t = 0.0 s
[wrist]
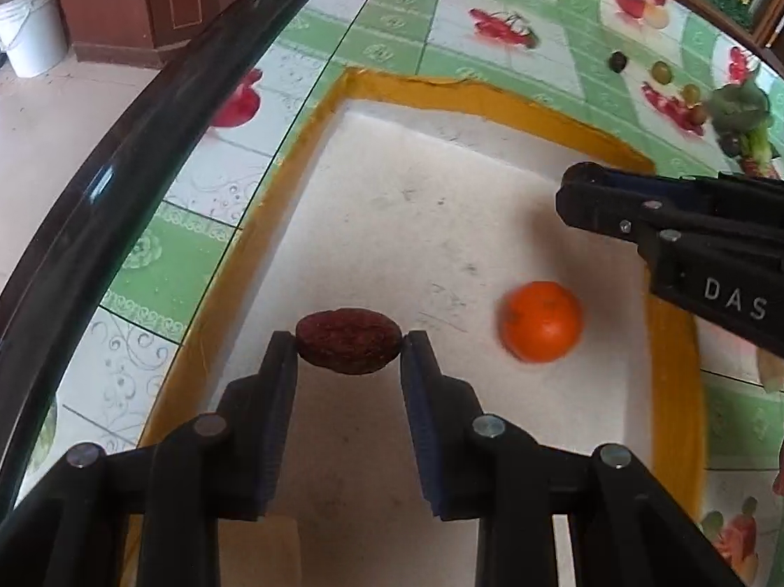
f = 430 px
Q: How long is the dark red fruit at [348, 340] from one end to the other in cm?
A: 3.0
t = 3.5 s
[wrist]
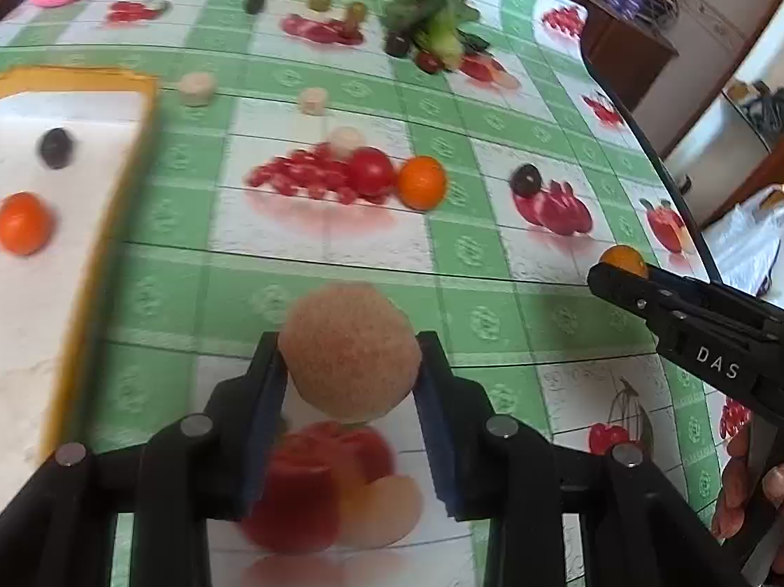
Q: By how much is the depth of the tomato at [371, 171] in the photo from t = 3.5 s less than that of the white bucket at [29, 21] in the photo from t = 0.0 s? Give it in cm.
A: 84.5
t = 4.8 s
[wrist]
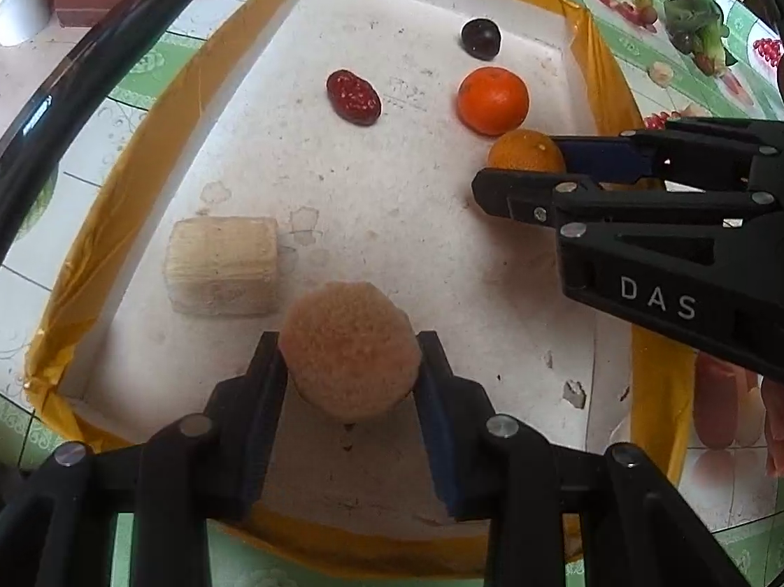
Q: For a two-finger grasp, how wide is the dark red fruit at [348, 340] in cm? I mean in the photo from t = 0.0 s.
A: 1.9
